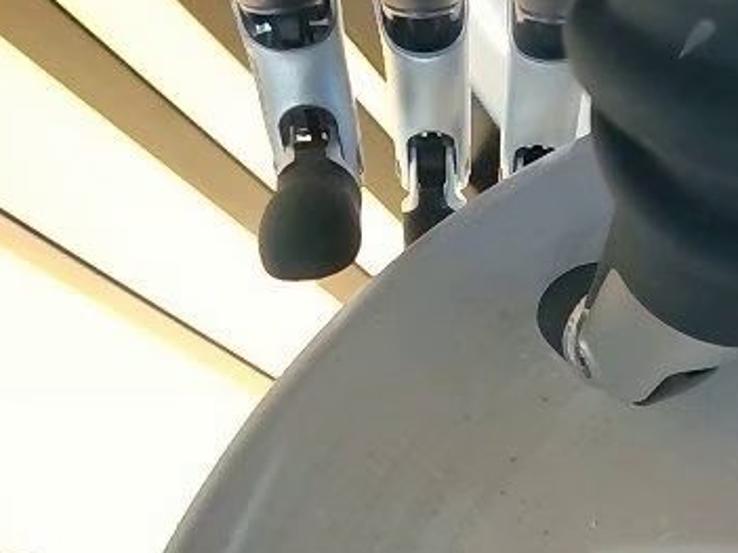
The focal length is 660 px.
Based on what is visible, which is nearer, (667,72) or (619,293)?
(667,72)

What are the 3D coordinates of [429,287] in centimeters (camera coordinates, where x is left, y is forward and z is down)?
(-0.9, 9.7, 0.2)

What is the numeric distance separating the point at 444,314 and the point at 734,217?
1.87 inches

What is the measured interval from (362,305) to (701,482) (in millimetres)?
63

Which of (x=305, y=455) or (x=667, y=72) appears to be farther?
(x=305, y=455)

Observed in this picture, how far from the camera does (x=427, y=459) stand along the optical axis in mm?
103

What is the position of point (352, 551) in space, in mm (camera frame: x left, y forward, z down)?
(2, 99, 41)

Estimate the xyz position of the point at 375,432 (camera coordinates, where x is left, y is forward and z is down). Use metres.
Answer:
(-0.001, 0.098, 0.023)

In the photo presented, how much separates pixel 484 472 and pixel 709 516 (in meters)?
0.037

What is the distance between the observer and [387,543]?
0.101 metres

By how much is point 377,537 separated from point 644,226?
64mm

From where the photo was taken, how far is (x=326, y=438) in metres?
0.095

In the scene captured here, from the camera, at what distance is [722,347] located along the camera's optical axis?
0.254ft

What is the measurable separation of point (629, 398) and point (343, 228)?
0.215ft

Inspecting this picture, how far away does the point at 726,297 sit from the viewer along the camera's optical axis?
0.211 feet

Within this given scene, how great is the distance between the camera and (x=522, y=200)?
97 mm

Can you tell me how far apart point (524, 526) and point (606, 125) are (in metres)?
0.070

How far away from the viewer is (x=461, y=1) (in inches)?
5.68

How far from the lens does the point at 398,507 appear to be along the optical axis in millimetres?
101

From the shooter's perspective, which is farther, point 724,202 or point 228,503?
point 228,503

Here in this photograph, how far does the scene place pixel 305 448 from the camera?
94mm
